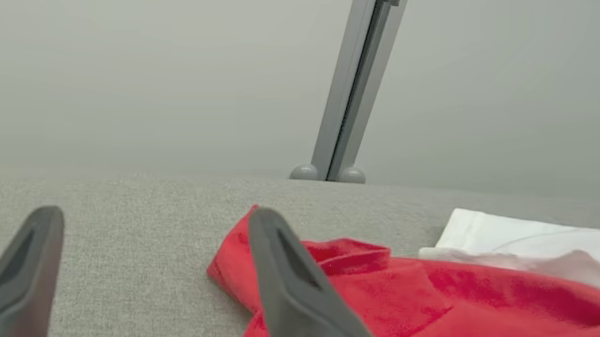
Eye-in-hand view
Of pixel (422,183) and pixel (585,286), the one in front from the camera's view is pixel (585,286).
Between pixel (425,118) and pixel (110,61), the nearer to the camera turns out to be pixel (110,61).
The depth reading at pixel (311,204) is 377 mm.
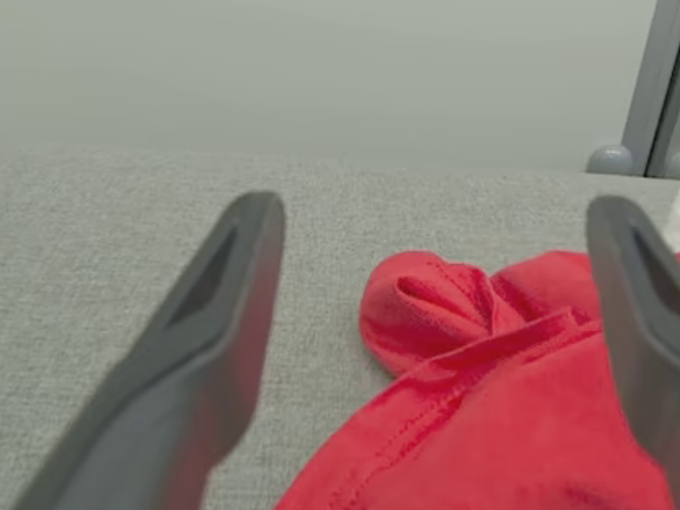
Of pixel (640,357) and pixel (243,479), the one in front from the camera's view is pixel (640,357).
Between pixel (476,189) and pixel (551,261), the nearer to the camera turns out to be pixel (551,261).
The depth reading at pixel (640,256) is 88 mm.
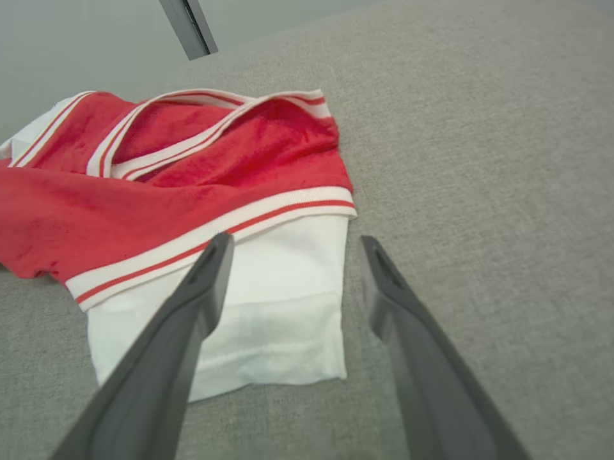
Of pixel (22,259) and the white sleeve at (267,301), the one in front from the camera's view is the white sleeve at (267,301).
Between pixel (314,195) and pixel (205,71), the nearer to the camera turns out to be pixel (314,195).
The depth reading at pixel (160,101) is 210 mm.
